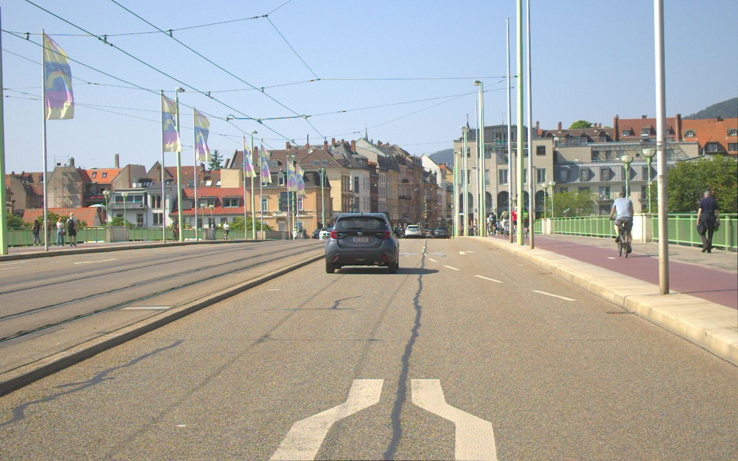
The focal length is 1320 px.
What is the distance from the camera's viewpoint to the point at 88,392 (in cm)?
1106

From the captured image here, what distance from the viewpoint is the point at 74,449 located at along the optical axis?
848 cm

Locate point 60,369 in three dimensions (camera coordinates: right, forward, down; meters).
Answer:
(-2.85, 12.26, 1.33)

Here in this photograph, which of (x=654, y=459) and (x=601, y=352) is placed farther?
(x=601, y=352)

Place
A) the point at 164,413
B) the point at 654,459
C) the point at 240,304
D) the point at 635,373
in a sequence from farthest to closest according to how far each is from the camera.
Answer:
the point at 240,304 → the point at 635,373 → the point at 164,413 → the point at 654,459

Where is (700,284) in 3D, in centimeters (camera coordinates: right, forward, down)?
(575, 2265, 100)

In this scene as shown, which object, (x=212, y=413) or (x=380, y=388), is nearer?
(x=212, y=413)

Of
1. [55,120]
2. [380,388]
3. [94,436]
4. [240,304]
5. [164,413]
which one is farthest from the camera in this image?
[55,120]

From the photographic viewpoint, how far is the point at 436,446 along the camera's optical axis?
8.55 meters

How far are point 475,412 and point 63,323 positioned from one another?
8266mm

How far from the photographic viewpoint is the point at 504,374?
12352mm

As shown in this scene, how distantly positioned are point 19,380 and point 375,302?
1078cm

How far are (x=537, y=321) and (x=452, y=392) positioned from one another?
7168mm

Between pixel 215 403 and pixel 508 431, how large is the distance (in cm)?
257

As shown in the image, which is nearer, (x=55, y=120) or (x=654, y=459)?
(x=654, y=459)

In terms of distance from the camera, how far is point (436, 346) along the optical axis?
14791 millimetres

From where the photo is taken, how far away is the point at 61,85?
196 ft

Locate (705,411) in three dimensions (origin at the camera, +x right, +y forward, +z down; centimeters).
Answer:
(260, 1011, 141)

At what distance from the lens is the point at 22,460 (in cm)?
812

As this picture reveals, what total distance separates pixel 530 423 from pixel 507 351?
15.5ft

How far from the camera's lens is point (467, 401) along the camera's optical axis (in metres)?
10.5

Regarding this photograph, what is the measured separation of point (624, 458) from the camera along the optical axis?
8.17 metres

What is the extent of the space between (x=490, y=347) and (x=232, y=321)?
4.53 metres
